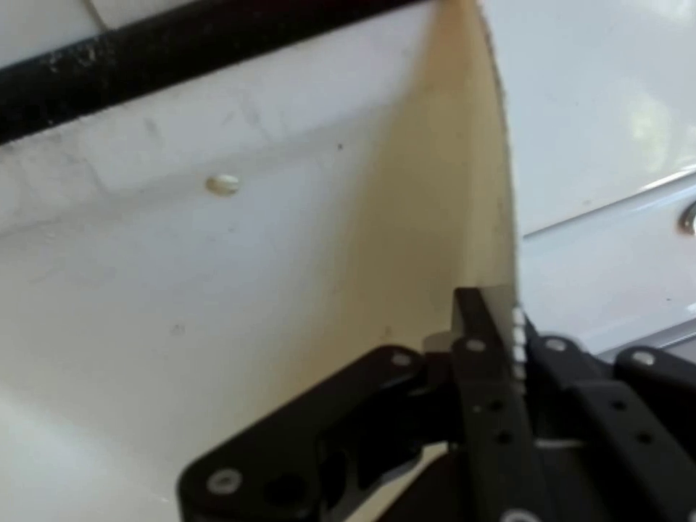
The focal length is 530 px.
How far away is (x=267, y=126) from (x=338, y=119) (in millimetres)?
24

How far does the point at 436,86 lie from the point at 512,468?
0.13 metres

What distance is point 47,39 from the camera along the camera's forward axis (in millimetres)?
155

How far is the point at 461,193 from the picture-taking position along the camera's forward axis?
194 millimetres

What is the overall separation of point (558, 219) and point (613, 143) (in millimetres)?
36

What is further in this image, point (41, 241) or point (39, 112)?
point (41, 241)

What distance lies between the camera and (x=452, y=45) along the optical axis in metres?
0.17

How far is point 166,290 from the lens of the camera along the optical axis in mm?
206

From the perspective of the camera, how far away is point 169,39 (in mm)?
159

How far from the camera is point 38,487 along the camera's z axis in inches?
9.80

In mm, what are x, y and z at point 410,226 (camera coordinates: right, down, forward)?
(24, -13, 200)

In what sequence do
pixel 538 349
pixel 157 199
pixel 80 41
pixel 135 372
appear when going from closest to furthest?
1. pixel 538 349
2. pixel 80 41
3. pixel 157 199
4. pixel 135 372

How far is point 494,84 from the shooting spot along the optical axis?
0.17m

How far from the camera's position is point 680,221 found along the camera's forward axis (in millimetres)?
229

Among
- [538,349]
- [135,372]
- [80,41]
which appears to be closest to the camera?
[538,349]

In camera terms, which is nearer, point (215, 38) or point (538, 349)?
point (538, 349)

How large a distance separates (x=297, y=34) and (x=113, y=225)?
3.57 inches

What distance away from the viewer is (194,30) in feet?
0.52

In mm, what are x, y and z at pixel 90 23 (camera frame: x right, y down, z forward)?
(-72, -66, 155)

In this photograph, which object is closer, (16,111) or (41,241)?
(16,111)

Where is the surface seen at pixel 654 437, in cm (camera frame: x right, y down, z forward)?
(5.1, 2.9, 8.4)

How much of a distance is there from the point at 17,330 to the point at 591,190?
0.750 ft

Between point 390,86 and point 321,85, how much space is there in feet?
0.07
